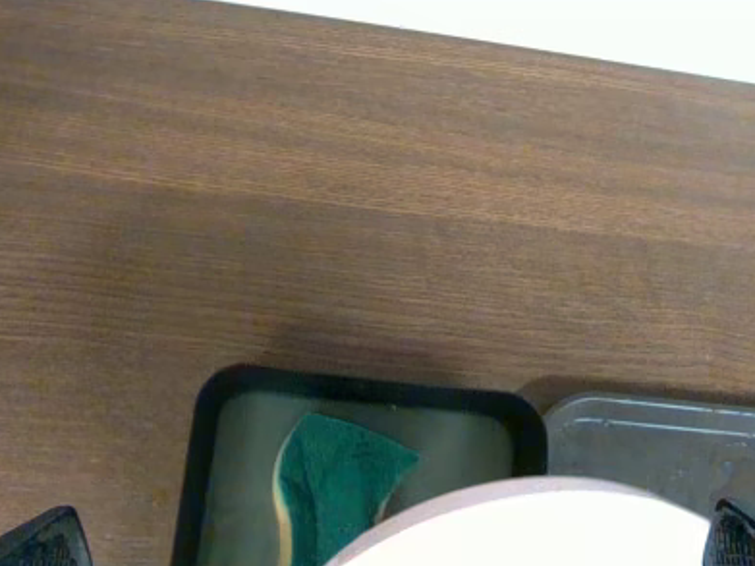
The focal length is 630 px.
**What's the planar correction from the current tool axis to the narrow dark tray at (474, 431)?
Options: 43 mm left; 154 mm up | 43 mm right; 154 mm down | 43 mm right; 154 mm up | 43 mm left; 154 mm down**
43 mm right; 154 mm down

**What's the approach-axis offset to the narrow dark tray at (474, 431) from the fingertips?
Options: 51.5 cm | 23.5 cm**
23.5 cm

